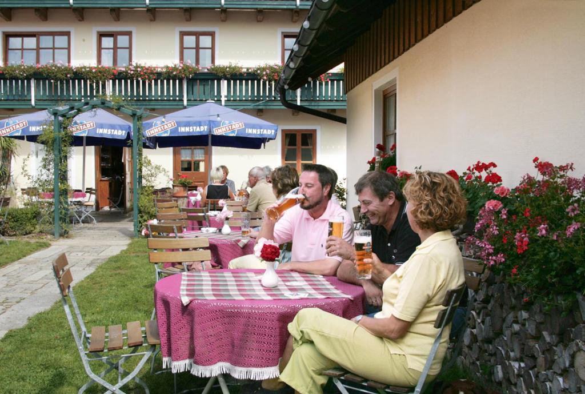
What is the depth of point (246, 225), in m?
5.816
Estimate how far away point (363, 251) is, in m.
2.953
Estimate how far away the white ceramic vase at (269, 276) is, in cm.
329.9
